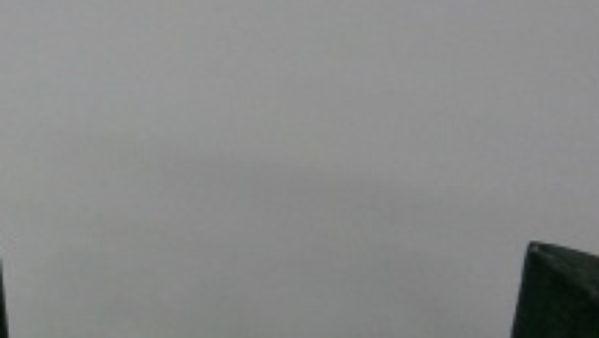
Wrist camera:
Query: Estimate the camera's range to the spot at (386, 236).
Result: It's 0.163 meters away.
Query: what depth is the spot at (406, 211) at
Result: 0.170 meters from the camera.
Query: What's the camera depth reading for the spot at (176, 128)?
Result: 0.177 meters or so.
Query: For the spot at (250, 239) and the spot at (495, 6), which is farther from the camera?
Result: The spot at (495, 6), I'd say.
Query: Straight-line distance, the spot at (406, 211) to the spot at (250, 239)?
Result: Estimated: 0.044 meters.
